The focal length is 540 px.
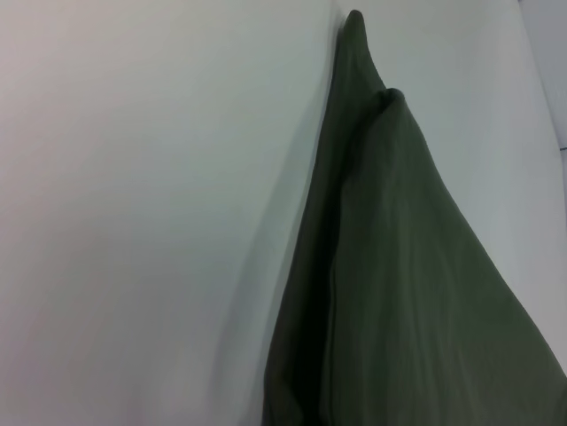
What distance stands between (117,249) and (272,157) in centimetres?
8.8

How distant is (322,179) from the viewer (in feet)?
0.779

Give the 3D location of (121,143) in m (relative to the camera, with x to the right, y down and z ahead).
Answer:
(-0.043, -0.021, 0.151)

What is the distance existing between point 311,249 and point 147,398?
9.6cm

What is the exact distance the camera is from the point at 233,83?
0.659 feet

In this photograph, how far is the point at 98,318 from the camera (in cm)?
13.6

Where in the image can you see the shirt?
(390, 284)

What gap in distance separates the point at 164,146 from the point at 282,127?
0.236 feet

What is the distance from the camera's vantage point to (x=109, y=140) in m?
0.148

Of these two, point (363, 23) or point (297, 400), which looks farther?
point (363, 23)

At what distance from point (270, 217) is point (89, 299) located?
87mm

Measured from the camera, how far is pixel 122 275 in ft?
0.473

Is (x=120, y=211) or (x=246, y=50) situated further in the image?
(x=246, y=50)

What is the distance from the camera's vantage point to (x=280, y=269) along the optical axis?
8.14 inches

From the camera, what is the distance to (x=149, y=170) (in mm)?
158

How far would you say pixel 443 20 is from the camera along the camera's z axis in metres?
0.482

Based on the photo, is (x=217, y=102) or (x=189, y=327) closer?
(x=189, y=327)

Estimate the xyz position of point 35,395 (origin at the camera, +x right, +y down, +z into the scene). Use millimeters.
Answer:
(-53, 39, 119)
